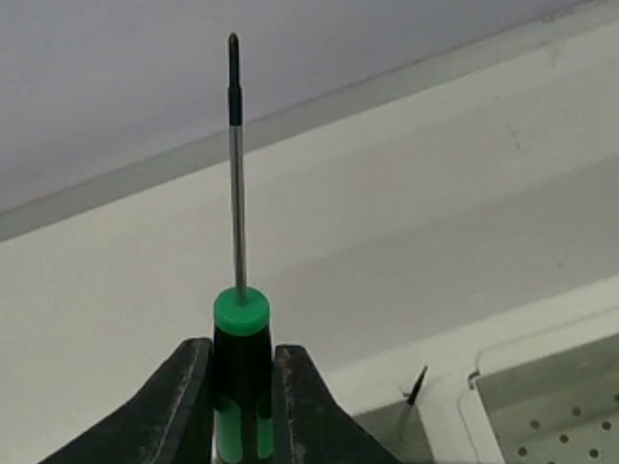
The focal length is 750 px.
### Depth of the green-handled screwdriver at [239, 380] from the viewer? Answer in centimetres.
13.7cm

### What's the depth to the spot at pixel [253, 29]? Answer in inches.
13.9in

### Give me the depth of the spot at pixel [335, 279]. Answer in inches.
14.4in

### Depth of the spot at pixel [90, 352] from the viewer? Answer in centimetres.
37.1cm

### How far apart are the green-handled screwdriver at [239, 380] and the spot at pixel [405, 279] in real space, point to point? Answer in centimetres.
23.2cm

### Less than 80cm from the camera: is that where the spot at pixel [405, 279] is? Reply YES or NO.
YES

